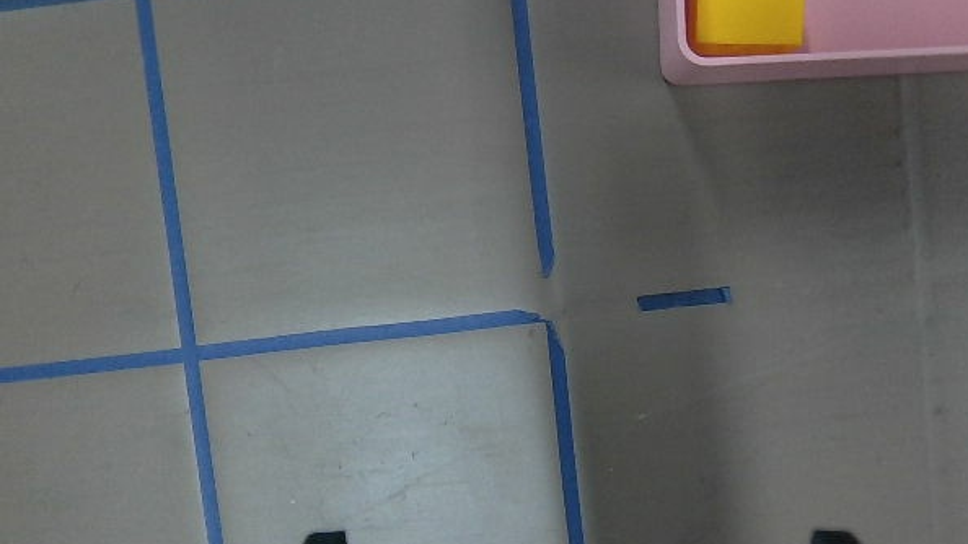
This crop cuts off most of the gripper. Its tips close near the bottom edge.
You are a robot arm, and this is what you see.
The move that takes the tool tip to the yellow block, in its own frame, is 11.0 centimeters to the right, 17.5 centimeters up and 31.0 centimeters forward.
